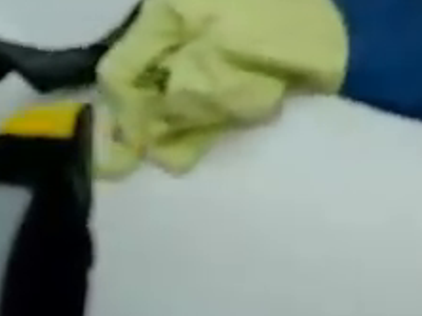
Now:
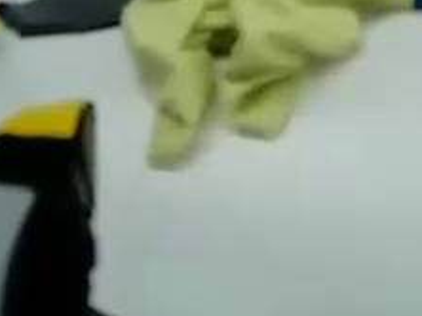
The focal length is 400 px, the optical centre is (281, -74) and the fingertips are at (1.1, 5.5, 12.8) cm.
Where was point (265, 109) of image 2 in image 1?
[178, 151]
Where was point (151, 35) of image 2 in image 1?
[114, 64]
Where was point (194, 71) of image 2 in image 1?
[139, 105]
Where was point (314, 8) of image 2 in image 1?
[245, 72]
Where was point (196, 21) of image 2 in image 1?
[154, 60]
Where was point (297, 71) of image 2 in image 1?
[214, 125]
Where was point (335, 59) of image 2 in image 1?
[251, 124]
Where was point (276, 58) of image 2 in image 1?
[191, 111]
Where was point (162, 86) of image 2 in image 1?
[117, 110]
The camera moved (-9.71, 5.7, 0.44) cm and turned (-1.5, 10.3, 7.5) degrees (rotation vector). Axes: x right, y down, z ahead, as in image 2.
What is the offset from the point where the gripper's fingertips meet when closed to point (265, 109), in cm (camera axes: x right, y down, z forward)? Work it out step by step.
In image 1: (178, 151)
Lens distortion: too large to triangulate
Depth by eye ≈ 26.5 cm
Right of the camera ≈ -1.2 cm
Down from the camera ≈ 13.1 cm
Offset = (right, down, depth) − fingertips = (-1.2, 13.1, 26.5) − (1.1, 5.5, 12.8) = (-2.3, 7.6, 13.7) cm
Between the fingers? no
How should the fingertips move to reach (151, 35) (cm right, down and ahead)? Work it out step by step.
In image 1: (114, 64)
Lens distortion: too large to triangulate
Depth by eye ≈ 31.4 cm
Right of the camera ≈ -11.0 cm
Down from the camera ≈ 9.1 cm
Offset = (right, down, depth) − fingertips = (-11.0, 9.1, 31.4) − (1.1, 5.5, 12.8) = (-12.1, 3.6, 18.6) cm
Between the fingers? no
